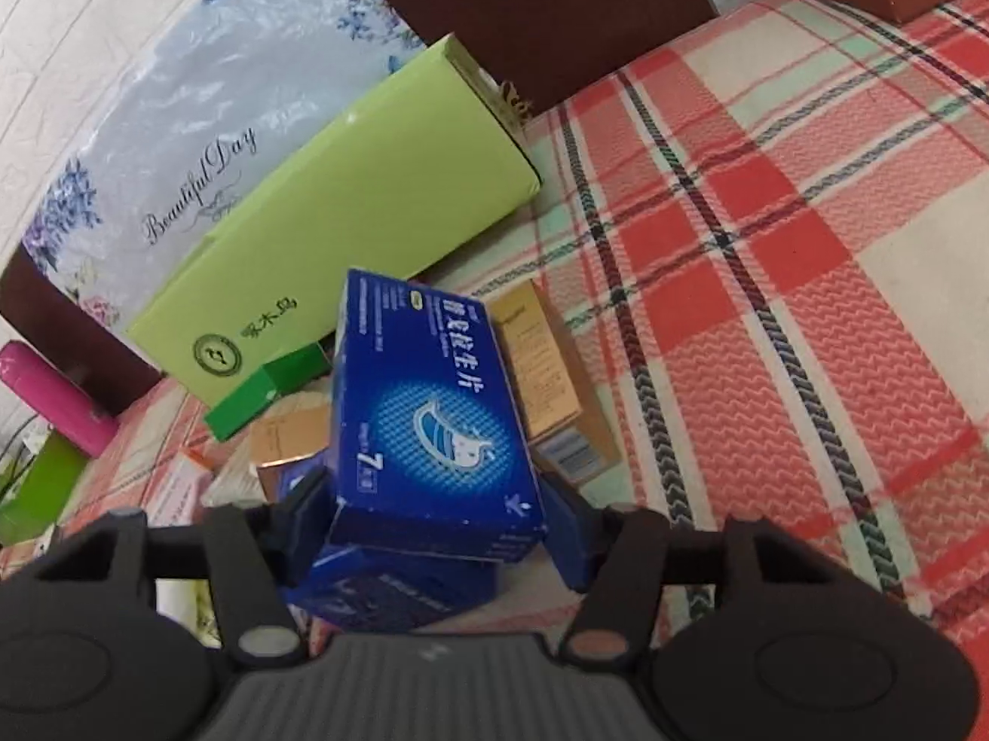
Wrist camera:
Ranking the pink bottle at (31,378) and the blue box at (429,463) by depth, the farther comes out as the pink bottle.
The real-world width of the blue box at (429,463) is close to 2 in.
